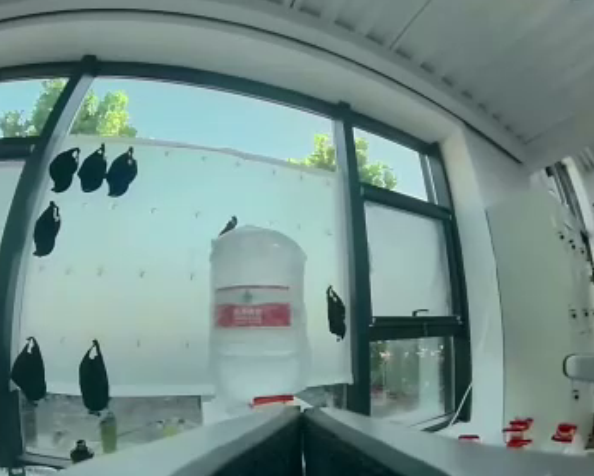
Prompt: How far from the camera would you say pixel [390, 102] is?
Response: 5.8ft

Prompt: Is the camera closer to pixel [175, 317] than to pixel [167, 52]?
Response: yes

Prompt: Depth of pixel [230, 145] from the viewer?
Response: 4.9ft

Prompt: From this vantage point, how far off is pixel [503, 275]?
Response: 4.7ft

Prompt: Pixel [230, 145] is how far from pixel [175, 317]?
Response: 3.3ft

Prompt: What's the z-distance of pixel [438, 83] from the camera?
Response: 5.9ft

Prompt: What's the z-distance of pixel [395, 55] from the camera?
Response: 5.4ft

